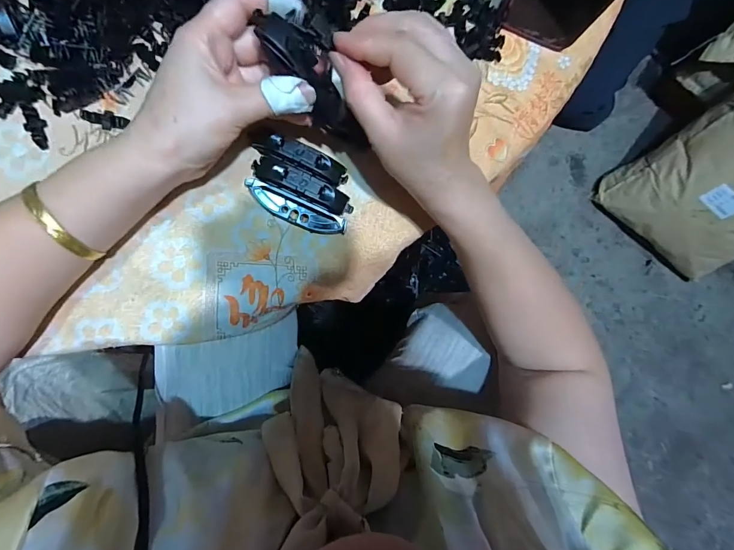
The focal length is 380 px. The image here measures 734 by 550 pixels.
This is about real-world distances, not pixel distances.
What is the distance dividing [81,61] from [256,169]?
145 mm

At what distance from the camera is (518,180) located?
1.304m

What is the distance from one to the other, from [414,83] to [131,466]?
297mm

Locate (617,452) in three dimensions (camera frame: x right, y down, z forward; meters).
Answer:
(0.183, 0.130, 0.288)

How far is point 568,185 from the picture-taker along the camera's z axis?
127.8cm

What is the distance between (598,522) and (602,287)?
4.172ft

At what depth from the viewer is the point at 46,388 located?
0.547m

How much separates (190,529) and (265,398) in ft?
0.593

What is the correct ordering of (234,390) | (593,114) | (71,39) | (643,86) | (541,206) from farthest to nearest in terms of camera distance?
(643,86) → (541,206) → (593,114) → (234,390) → (71,39)

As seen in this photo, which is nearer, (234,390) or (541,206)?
(234,390)

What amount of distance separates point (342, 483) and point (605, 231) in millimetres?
1345

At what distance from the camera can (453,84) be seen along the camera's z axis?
197 mm

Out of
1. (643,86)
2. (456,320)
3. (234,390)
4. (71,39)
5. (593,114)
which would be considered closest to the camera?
(71,39)

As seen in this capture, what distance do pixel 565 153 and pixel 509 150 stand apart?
1129mm

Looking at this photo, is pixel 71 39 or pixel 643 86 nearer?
pixel 71 39

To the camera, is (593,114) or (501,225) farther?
(593,114)

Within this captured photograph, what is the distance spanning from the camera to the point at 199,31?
0.203 meters

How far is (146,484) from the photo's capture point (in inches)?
9.71

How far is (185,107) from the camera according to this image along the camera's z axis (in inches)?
8.00

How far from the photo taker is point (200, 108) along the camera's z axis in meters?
0.206

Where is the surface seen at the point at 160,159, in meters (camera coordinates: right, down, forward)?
(-0.117, -0.065, 0.208)

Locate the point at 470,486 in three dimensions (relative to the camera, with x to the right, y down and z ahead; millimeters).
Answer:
(72, 148, 272)

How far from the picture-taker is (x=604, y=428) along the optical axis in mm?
297
